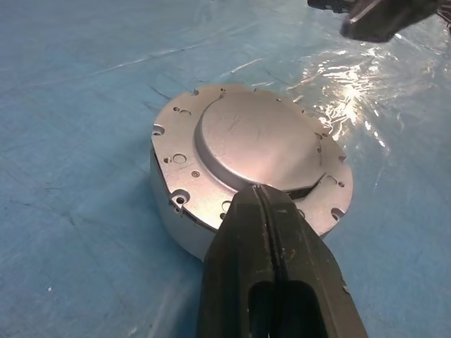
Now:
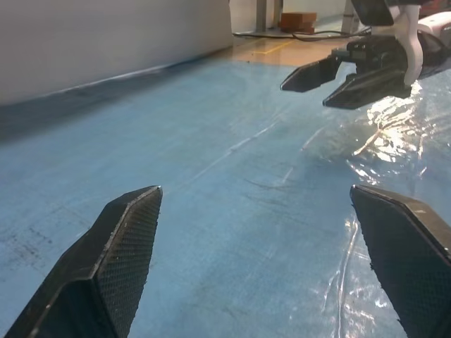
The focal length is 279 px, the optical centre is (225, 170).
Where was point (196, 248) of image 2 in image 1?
[59, 146]
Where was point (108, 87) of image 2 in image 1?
out of view
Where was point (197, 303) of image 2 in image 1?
[34, 203]
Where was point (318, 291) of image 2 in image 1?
hidden
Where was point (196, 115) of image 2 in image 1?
[125, 12]
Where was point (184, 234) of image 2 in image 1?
[52, 128]
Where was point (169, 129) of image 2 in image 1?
[85, 17]
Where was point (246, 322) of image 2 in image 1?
[86, 230]
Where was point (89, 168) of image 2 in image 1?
out of view
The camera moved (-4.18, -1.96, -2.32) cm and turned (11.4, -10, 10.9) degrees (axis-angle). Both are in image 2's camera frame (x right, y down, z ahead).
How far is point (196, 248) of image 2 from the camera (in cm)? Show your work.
Match in image 1: (59, 146)
Lens distortion: small
With the camera's turn undone = (59, 146) rotated by (-11.4, 10, -10.9) degrees = (121, 227)
Disparity in x = 121 - 196 = -75 px
Pixels from centre = 121 - 225 = -104 px
Depth = (focal length * move right - pixels from centre * move ahead) / disparity = (279 * (-4.18) - (-104) * (-2.32)) / (-75) = (-1166.22 - 241.28) / (-75) = -1407.5 / (-75) = 18.8 cm
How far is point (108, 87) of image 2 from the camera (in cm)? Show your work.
Match in image 1: out of view, so can't triangulate
Depth by eye: about 52.4 cm
